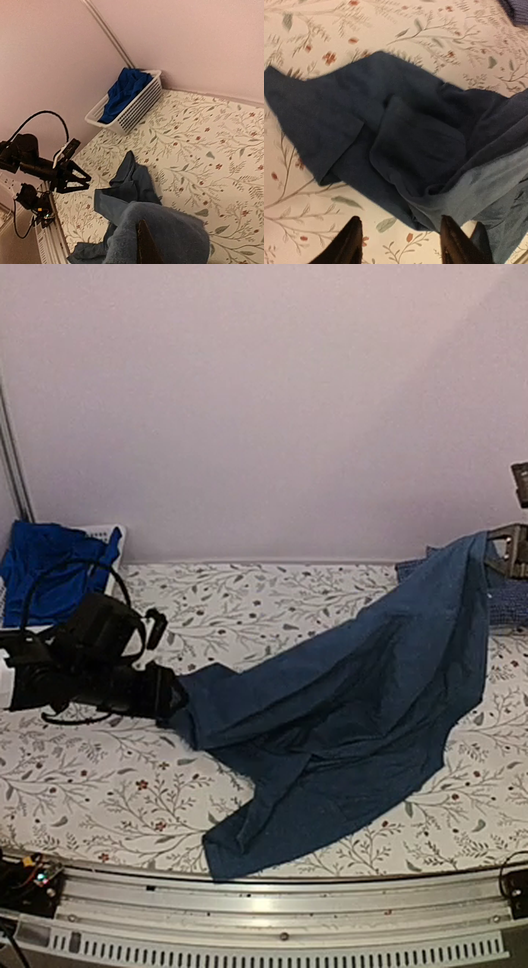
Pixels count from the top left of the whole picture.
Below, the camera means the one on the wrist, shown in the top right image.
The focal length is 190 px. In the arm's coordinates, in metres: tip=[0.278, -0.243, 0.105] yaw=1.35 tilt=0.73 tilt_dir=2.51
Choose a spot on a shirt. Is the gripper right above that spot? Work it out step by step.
Shirt: at (413, 143)
Where the gripper would land: (371, 199)
Error right in the picture ≈ 0.042 m
Error up in the picture ≈ 0.059 m
Picture right, in the arm's axes = (cos(yaw), sin(yaw)) = (cos(1.35), sin(1.35)) = (0.219, 0.976)
Picture up, in the arm's axes = (-sin(yaw), cos(yaw)) = (-0.976, 0.219)
Move = error right × picture right + error up × picture up = 0.042 × (0.219, 0.976) + 0.059 × (-0.976, 0.219) = (-0.048, 0.054) m
New position = tip + move = (0.278, -0.243) + (-0.048, 0.054) = (0.230, -0.189) m
Distance to move = √((-0.048)² + 0.054²) = 0.072 m
Lined up (within 0.02 m)? 0.072 ≥ 0.02, so no
